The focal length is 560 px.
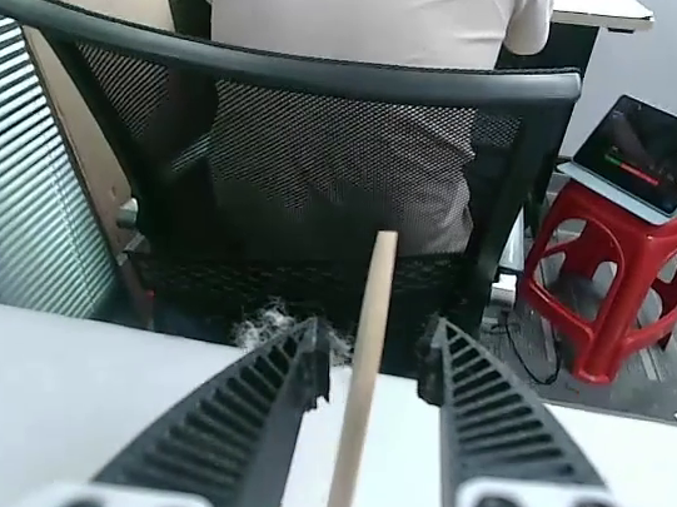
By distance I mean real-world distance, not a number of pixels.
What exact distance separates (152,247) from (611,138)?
38.56 inches

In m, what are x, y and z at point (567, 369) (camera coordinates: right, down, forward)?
(0.544, 0.276, 1.332)

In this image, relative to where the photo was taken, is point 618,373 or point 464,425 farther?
point 618,373

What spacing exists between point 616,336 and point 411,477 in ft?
3.465

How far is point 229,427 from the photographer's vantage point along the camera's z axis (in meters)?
0.096

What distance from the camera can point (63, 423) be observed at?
378 millimetres

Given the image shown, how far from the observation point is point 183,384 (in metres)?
0.405

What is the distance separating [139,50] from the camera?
460 millimetres

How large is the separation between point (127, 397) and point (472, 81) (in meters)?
0.332

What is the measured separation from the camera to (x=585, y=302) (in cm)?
146.6

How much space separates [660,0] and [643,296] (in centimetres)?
94.7

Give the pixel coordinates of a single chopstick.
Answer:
(363, 394)

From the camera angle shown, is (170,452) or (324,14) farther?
(324,14)

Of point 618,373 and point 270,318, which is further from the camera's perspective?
point 618,373

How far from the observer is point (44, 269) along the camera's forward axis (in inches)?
43.17

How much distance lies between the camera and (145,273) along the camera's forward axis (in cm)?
73.4

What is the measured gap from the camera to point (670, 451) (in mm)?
374

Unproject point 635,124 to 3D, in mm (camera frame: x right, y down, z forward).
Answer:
(626, -272, 1172)
